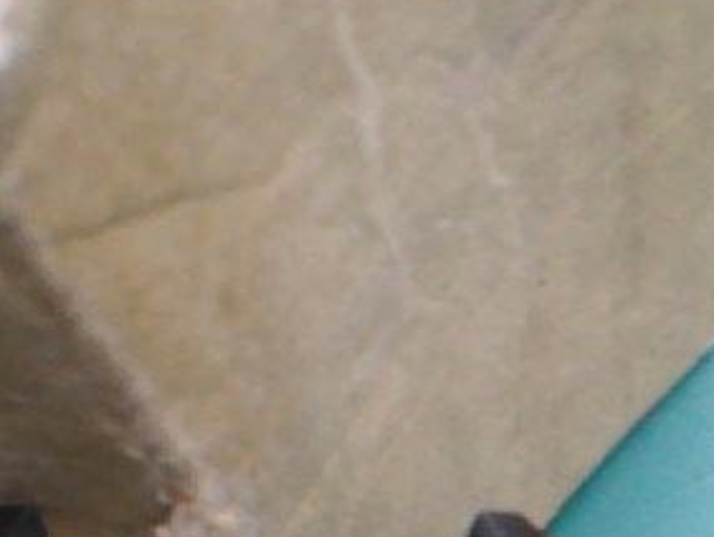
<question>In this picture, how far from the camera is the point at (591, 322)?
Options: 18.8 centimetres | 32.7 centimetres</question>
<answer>18.8 centimetres</answer>
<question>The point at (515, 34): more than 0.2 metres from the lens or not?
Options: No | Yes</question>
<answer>No</answer>
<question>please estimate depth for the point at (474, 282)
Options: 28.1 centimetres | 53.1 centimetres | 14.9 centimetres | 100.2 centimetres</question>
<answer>14.9 centimetres</answer>
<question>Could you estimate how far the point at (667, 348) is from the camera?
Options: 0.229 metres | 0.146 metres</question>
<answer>0.229 metres</answer>
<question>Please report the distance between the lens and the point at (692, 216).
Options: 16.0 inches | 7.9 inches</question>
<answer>7.9 inches</answer>
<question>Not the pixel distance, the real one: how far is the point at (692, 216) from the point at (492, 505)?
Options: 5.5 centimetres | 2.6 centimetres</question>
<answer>5.5 centimetres</answer>
